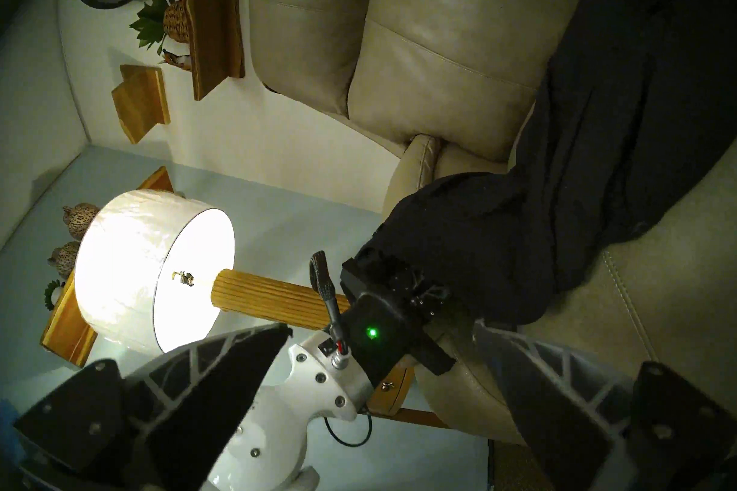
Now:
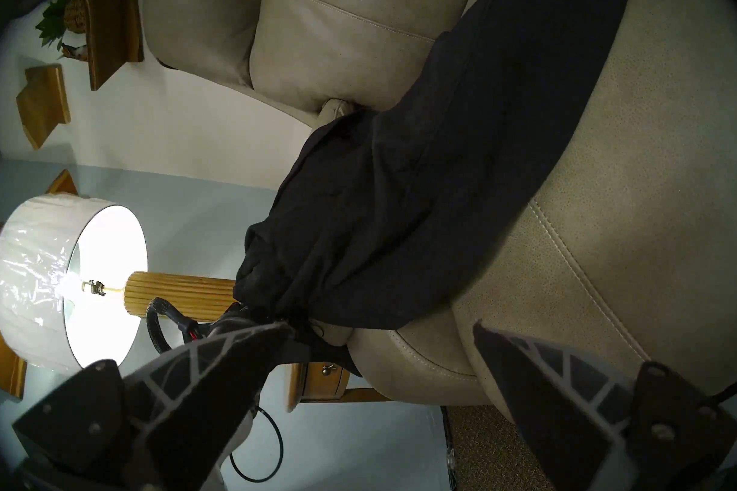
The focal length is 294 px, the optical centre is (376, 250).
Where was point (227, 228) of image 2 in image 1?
[307, 237]
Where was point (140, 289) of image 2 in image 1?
[227, 285]
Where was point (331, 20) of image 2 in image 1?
[428, 64]
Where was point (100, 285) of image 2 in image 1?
[190, 276]
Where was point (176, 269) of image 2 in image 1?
[259, 271]
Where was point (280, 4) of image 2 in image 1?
[381, 45]
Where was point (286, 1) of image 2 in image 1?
[387, 43]
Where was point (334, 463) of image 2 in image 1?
[374, 477]
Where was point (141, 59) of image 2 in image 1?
[242, 76]
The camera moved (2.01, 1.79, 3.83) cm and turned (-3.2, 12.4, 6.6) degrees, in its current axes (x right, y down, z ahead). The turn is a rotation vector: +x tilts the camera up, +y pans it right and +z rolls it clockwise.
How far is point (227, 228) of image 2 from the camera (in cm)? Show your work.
Same point in image 1: (307, 237)
Lens distortion: small
With the camera's turn undone = (307, 237) rotated by (3.2, -12.4, -6.6) degrees = (233, 231)
Shift in x = 233 - 227 = 6 px, too small to triangulate
Estimated depth ≈ 131.2 cm
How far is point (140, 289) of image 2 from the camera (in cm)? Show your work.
Same point in image 1: (227, 285)
Lens distortion: too large to triangulate
Estimated depth ≈ 66.7 cm
